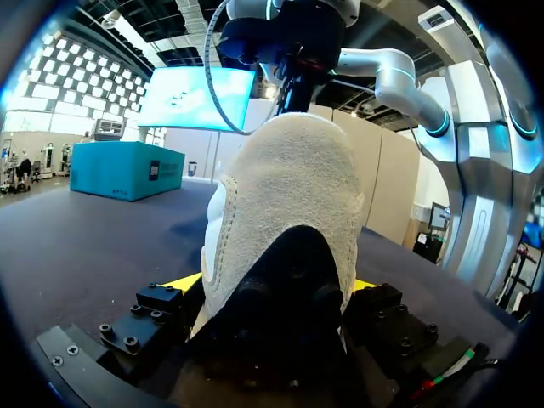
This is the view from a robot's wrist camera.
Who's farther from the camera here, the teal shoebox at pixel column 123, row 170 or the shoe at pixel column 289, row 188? I'd go with the teal shoebox.
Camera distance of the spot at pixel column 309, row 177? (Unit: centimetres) Roughly 6.6 cm from the viewpoint.
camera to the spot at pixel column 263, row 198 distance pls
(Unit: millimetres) Somewhere near 67 mm.
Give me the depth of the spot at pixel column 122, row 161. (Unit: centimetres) I'd say 29.9 cm.
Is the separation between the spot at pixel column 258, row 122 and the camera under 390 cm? yes
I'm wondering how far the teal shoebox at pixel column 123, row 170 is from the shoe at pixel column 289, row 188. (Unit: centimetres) That's roughly 42.6 cm.
